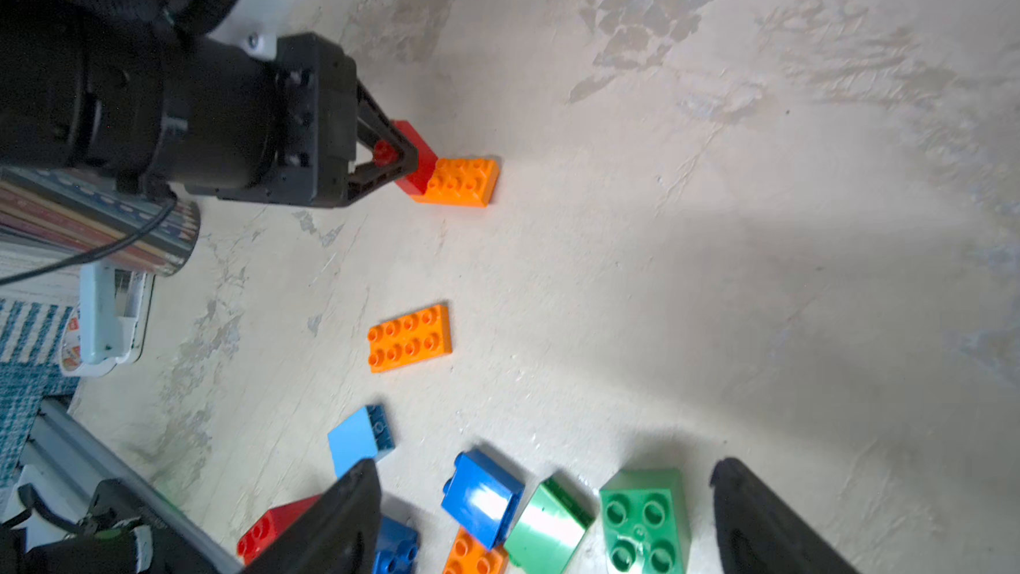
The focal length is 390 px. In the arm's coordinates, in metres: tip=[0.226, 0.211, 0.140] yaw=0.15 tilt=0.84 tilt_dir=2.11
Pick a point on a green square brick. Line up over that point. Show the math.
Green square brick: pixel (645, 523)
Going straight down, the gripper lands at: (644, 439)
Offset right in the picture ~ 0.005 m
Offset up in the picture ~ -0.028 m
Picture right, in the arm's axes = (cos(yaw), sin(yaw)) = (cos(0.15), sin(0.15)) = (0.989, 0.149)
Picture up, in the arm's axes = (-sin(yaw), cos(yaw)) = (-0.149, 0.989)
Move = offset right * picture right + offset up * picture up = 0.005 * (0.989, 0.149) + (-0.028) * (-0.149, 0.989) = (0.009, -0.027) m
New position = tip + move = (0.226, 0.211) + (0.009, -0.027) = (0.235, 0.184) m
Length of the move = sqrt(0.009**2 + (-0.027)**2) = 0.028 m
Already lined up (within 0.02 m)? 0.028 >= 0.02, so no
